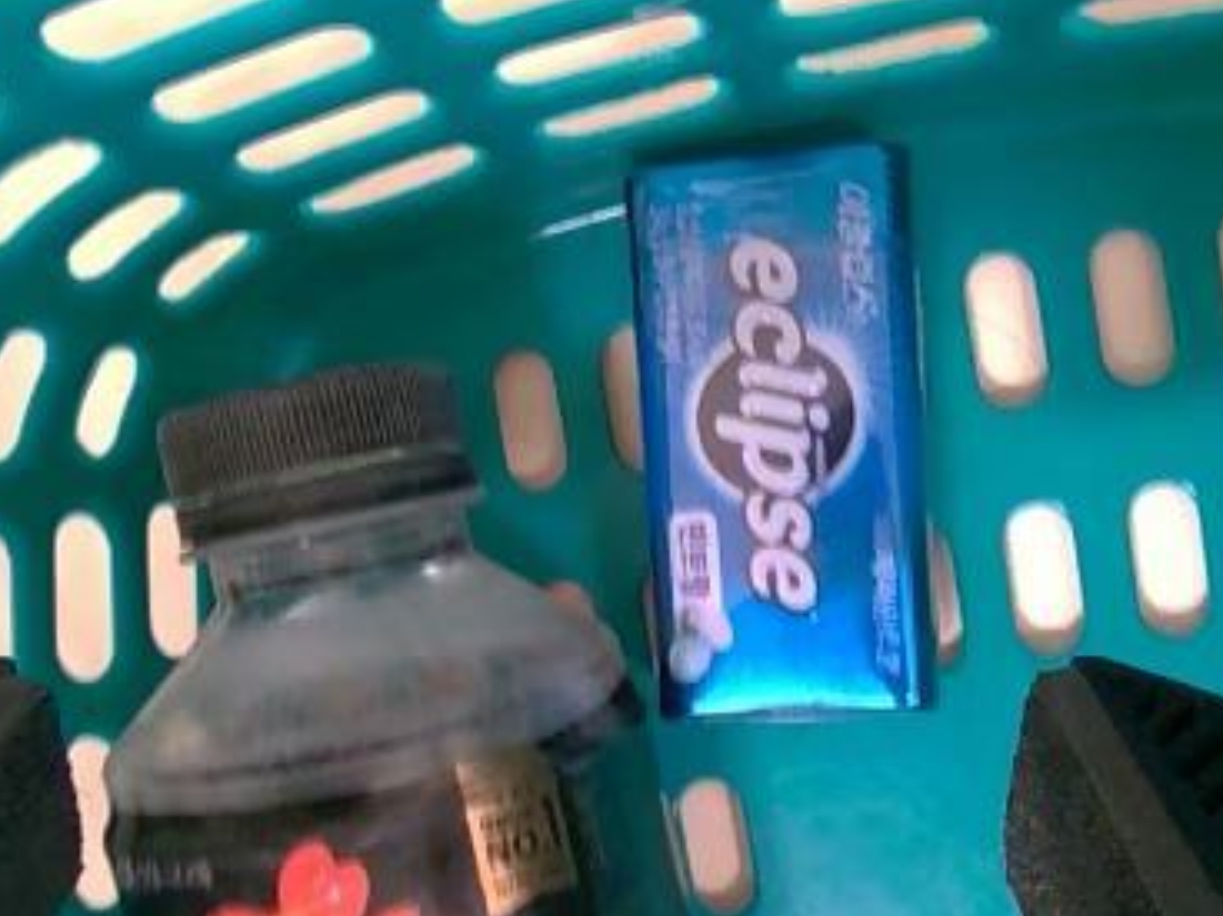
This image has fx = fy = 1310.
The blue box — how wide is it in reality?
~3.8 centimetres
Longest side of the blue box — how long?
~7.6 centimetres
which one closer to camera, the dark bottle or the blue box?
the dark bottle
